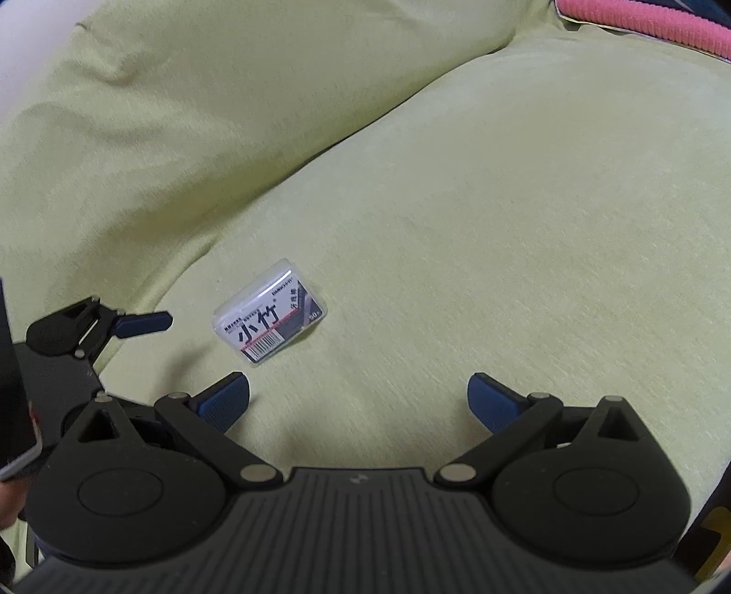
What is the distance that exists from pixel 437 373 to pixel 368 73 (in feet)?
1.50

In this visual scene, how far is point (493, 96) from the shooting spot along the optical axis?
37.2 centimetres

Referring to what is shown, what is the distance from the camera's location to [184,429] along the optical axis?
68mm

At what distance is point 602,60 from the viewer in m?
0.33

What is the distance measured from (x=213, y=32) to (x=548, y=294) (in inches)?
19.29

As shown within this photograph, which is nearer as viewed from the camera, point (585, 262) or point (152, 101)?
point (585, 262)

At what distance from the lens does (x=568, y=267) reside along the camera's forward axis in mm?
189

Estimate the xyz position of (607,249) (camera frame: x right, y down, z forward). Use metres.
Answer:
(0.164, -0.029, 0.180)

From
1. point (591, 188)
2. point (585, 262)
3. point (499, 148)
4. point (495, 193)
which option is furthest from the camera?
point (499, 148)

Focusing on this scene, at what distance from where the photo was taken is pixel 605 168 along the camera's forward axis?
217 mm

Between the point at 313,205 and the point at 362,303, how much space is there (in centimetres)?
19.0

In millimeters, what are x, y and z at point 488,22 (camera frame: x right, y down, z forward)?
(254, -543, 477)

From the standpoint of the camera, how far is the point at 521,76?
38.4cm

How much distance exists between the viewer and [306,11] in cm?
35.1

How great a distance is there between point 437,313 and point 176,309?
353 mm

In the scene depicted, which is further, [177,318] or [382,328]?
[177,318]

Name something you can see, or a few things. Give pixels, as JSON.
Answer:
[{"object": "pink ribbed fabric", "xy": [662, 27]}]

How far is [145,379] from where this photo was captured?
1.110 ft
